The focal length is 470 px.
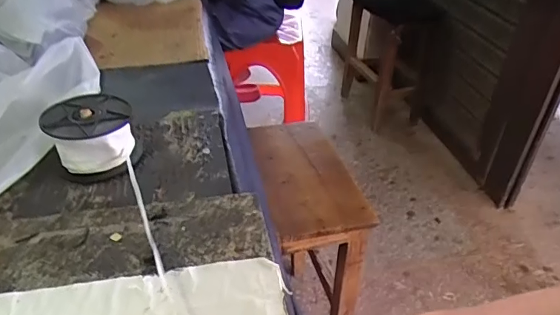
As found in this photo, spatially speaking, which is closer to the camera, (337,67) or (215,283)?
(215,283)

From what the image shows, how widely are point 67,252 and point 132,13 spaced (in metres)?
0.67

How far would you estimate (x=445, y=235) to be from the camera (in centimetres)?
151.1

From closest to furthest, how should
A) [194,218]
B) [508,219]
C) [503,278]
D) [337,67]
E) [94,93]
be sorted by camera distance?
1. [194,218]
2. [94,93]
3. [503,278]
4. [508,219]
5. [337,67]

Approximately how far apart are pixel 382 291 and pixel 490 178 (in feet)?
1.79

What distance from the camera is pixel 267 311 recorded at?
0.37 m

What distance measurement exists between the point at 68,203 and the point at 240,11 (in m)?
0.99

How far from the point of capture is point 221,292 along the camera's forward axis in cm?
38.3

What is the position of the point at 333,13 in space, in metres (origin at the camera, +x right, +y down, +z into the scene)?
(0.321, -0.865, 2.808)

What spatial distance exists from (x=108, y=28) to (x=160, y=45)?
5.19 inches

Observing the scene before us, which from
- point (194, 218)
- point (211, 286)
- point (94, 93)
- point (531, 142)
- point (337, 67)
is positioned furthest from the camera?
point (337, 67)

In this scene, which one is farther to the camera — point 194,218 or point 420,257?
point 420,257

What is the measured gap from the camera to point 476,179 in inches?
71.63

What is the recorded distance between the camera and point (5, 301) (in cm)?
36.8

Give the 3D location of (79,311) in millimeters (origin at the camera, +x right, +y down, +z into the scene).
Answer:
(-156, 119, 362)

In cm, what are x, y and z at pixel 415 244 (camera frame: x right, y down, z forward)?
(42.1, 27.2, 145.7)

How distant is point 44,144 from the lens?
1.636 ft

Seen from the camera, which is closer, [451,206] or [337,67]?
[451,206]

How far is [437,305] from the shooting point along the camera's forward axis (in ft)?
4.11

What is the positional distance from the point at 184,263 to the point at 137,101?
0.37 metres

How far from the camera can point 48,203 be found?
46.9 centimetres

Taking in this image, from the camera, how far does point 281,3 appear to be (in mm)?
1438

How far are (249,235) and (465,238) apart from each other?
4.112ft
